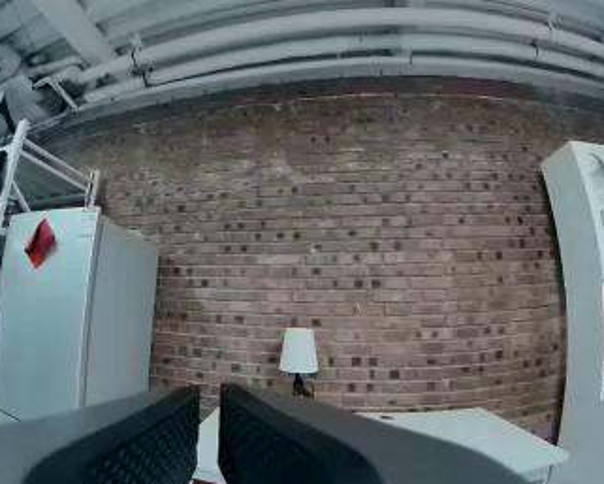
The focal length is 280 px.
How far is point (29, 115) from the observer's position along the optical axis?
54.01 inches

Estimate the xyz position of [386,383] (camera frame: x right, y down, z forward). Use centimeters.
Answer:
(40.0, 61.5, 123.7)

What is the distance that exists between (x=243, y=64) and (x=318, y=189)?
2.558 ft

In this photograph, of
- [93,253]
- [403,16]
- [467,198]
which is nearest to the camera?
[93,253]

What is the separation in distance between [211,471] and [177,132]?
66.00 inches

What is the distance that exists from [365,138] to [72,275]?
58.64 inches

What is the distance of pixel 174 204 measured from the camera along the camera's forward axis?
1.438m

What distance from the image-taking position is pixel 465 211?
141.3cm

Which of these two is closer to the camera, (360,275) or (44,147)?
(360,275)

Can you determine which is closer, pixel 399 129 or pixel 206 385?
pixel 206 385

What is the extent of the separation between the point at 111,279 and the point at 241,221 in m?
0.698

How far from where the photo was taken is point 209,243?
1385 millimetres

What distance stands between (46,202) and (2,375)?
124.6 centimetres

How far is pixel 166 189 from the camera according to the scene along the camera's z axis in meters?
1.459

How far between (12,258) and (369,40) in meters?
1.943

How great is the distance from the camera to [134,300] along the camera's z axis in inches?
41.54

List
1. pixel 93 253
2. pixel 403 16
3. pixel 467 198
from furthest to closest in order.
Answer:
pixel 467 198
pixel 403 16
pixel 93 253

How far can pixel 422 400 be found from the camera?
1.217 m

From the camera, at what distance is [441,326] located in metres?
1.293

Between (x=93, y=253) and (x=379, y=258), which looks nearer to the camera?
(x=93, y=253)

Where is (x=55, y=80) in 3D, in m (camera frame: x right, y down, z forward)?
(-1.450, -1.061, 1.195)

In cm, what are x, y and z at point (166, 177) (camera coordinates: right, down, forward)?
(-75.3, -37.6, 147.4)

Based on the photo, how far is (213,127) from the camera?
1545 mm
